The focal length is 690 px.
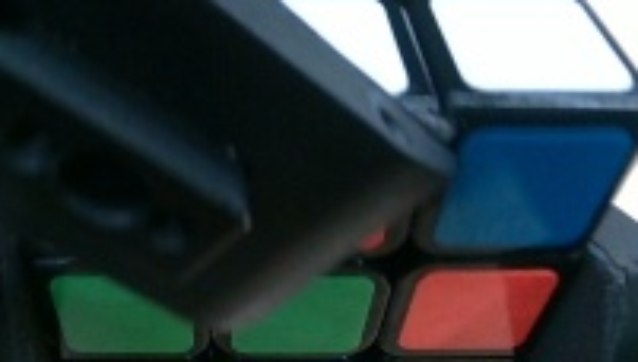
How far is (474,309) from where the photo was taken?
81 mm

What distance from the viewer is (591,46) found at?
6.8cm

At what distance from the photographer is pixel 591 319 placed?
7.7 centimetres

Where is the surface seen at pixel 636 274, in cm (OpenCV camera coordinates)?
(3.1, 0.9, 7.3)

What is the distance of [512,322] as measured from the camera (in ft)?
0.274

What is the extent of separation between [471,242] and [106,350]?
1.66 inches

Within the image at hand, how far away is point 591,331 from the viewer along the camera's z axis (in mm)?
77

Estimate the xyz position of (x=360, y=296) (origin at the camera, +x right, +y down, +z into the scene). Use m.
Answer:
(0.004, 0.013, 0.078)

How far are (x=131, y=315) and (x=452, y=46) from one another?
0.143 ft

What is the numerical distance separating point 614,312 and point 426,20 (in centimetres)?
3.5

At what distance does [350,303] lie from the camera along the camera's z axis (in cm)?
7.8

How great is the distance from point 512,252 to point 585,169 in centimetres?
1.2

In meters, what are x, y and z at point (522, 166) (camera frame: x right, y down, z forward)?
(0.018, -0.001, 0.066)

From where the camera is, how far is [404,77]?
0.062 metres

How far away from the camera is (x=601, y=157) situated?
0.067m

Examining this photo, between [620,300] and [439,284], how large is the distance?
0.017m

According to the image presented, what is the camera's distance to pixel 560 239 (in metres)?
0.075
